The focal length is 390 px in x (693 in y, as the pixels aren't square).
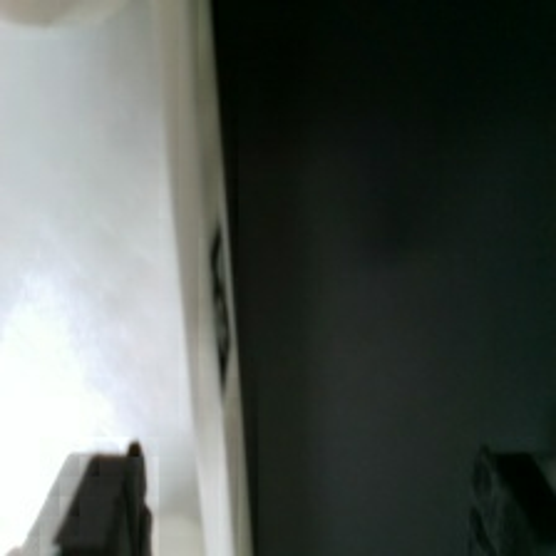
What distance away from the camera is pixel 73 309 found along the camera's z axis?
0.11 m

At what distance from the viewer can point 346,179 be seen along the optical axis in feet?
0.36

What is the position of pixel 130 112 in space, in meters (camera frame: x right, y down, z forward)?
(-0.039, -0.023, 0.101)

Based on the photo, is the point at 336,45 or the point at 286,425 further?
the point at 286,425

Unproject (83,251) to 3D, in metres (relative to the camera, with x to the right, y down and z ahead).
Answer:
(-0.054, -0.003, 0.107)

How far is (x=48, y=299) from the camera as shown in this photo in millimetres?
109

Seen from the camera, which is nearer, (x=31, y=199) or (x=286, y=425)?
(x=31, y=199)

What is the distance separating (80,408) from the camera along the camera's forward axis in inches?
4.59

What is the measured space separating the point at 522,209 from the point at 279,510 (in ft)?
0.30

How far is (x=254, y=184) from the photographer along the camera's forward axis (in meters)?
0.11

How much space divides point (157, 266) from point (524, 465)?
9.1 cm

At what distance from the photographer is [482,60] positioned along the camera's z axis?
10.5 centimetres

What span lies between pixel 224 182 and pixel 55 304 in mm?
51

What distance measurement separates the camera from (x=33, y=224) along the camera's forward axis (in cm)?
10.5

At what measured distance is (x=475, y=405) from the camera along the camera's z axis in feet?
0.41

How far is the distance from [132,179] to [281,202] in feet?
0.13

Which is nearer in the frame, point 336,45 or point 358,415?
point 336,45

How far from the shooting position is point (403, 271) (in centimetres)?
11.6

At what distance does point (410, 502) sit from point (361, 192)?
0.210 ft

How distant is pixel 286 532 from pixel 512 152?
0.313ft

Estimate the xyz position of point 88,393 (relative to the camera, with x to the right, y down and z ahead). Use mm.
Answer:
(-57, 20, 116)
